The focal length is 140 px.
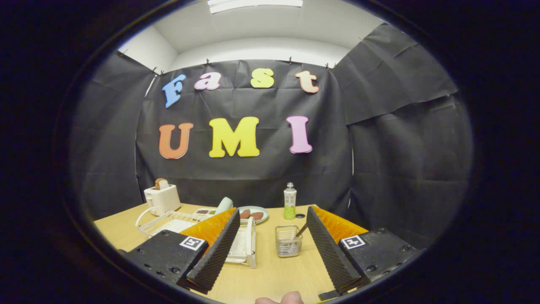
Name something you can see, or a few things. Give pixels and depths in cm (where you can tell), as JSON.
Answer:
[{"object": "small wire basket", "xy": [288, 241]}, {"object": "wooden table", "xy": [270, 270]}, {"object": "white dish rack", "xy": [168, 221]}, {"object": "green-and-white bottle", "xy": [290, 202], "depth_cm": 59.6}, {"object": "white toaster", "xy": [161, 198]}, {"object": "small dark cap", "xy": [300, 215], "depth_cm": 64.6}]

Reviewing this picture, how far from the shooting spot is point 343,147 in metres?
0.975

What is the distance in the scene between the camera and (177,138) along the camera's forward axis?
0.811 metres

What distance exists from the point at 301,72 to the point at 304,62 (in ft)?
0.743

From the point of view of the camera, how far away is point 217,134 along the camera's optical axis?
0.878m

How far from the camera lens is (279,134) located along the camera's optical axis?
95.4 centimetres

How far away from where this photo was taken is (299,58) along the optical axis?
1075 millimetres

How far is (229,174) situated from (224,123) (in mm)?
408

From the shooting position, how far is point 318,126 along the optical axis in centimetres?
98.7

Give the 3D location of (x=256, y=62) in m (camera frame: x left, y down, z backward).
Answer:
(0.161, -0.997, -0.975)

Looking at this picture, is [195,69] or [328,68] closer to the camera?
[195,69]

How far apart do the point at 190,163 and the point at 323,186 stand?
99.2cm

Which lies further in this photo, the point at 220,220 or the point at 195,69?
the point at 195,69

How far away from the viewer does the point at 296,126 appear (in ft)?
3.166

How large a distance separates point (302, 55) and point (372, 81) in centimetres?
88.8

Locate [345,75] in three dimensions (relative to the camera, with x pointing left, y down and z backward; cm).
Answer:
(-66.8, -84.9, -91.2)

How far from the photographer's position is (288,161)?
93.4cm

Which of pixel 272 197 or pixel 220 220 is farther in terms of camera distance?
pixel 272 197
